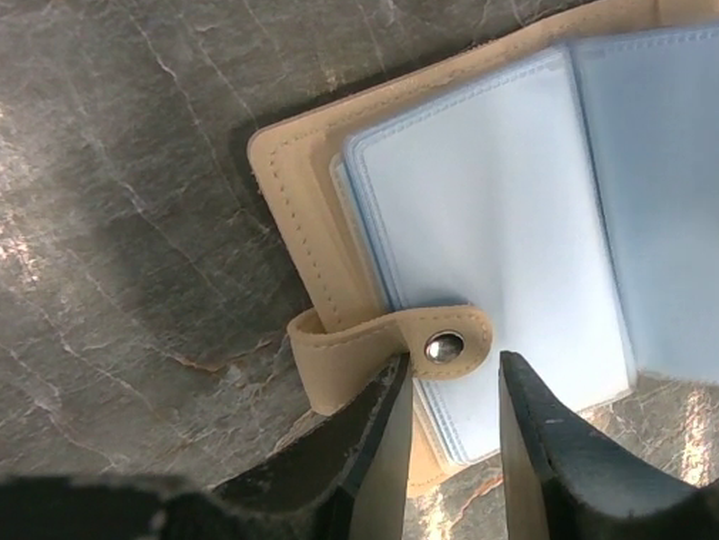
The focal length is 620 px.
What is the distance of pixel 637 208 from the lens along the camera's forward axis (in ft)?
0.468

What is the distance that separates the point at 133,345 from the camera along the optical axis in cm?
13.3

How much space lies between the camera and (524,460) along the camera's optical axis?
8.6cm

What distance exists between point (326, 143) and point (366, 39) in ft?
0.075

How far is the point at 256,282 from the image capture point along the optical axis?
0.137 meters

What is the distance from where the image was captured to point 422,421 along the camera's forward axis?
0.155 m

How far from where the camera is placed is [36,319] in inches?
4.99

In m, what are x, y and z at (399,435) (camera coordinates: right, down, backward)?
(0.008, 0.031, -0.116)

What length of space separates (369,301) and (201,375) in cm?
3.9

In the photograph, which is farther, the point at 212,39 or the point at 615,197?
the point at 615,197

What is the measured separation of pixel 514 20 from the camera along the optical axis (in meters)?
0.138

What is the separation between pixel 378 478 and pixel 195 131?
0.076 meters

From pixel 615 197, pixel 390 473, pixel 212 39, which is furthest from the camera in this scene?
pixel 615 197

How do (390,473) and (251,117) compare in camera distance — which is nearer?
(390,473)

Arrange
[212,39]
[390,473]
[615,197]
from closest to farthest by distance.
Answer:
[390,473] → [212,39] → [615,197]

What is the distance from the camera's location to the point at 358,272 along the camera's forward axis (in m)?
0.140

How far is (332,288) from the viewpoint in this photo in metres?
0.139

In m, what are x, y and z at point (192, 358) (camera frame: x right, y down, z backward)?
(-0.035, 0.019, -0.138)

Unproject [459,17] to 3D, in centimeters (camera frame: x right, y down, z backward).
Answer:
(2.2, -5.5, -13.4)

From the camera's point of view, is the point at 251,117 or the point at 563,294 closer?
the point at 251,117

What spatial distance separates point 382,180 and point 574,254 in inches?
2.10

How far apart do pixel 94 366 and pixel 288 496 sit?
76 millimetres
